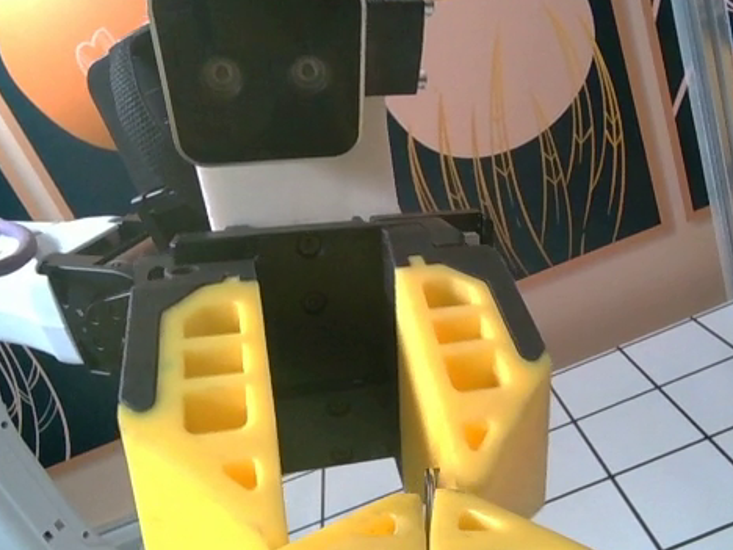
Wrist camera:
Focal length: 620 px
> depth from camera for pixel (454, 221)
Roughly 17.6 centimetres.
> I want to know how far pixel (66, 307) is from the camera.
Roughly 27.4 centimetres from the viewpoint.
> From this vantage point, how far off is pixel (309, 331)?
Looks like 16.3 centimetres.
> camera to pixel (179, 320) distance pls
About 12.6 centimetres from the camera.
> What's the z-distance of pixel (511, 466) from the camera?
It's roughly 10.4 centimetres from the lens.
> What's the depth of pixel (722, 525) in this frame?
I'd say 47.0 centimetres.
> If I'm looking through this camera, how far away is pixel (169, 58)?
The camera is 13.6 centimetres from pixel (169, 58).
